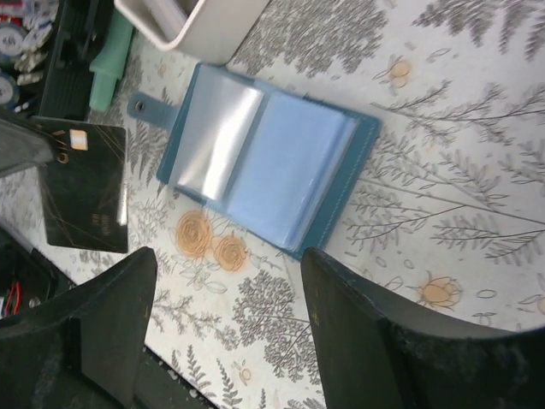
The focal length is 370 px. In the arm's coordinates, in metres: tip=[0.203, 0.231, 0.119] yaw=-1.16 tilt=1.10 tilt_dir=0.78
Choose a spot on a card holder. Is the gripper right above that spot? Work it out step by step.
Card holder: pixel (286, 166)
Going straight down, the gripper lands at: (333, 251)
Offset right in the image ≈ -0.026 m
Offset up in the image ≈ 0.057 m
Image right, in the arm's axes = (cos(yaw), sin(yaw)) = (cos(-1.16), sin(-1.16)) = (0.399, -0.917)
Image up, in the arm's axes = (-sin(yaw), cos(yaw)) = (0.917, 0.399)
Move = offset right × image right + offset up × image up = -0.026 × (0.399, -0.917) + 0.057 × (0.917, 0.399) = (0.042, 0.047) m
Goal = tip + move = (0.203, 0.231) + (0.042, 0.047) = (0.245, 0.278) m
Distance to move = √(0.042² + 0.047²) = 0.063 m
Lined up (within 0.02 m)? 0.063 ≥ 0.02, so no
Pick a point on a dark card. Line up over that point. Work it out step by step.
Dark card: pixel (81, 179)
Going straight down, the gripper lands at: (333, 251)
Offset right in the image ≈ -0.108 m
Offset up in the image ≈ 0.044 m
Image right, in the arm's axes = (cos(yaw), sin(yaw)) = (cos(-1.16), sin(-1.16)) = (0.399, -0.917)
Image up, in the arm's axes = (-sin(yaw), cos(yaw)) = (0.917, 0.399)
Move = offset right × image right + offset up × image up = -0.108 × (0.399, -0.917) + 0.044 × (0.917, 0.399) = (-0.003, 0.117) m
Goal = tip + move = (0.203, 0.231) + (-0.003, 0.117) = (0.200, 0.348) m
Distance to move = √((-0.003)² + 0.117²) = 0.117 m
Lined up before moving (within 0.02 m)? 0.117 ≥ 0.02, so no
